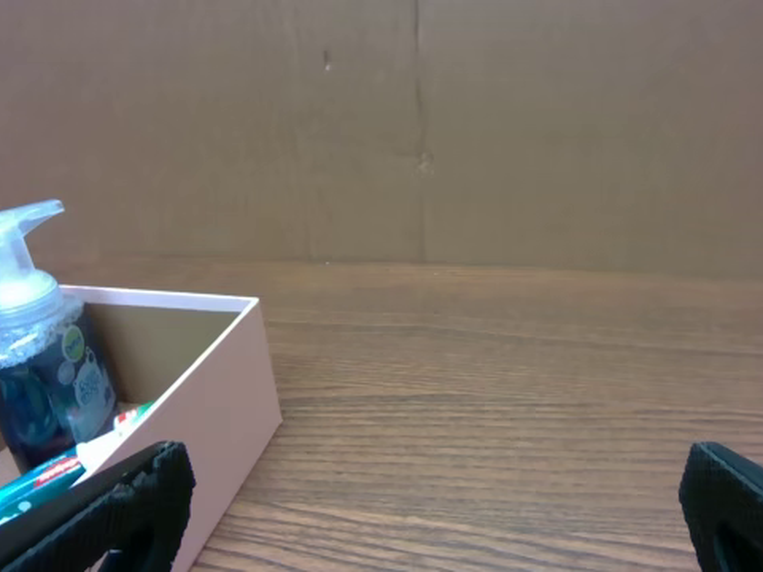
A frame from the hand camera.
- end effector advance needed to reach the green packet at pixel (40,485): 141 mm
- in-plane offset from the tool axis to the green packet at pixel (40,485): 220 mm left; 152 mm down
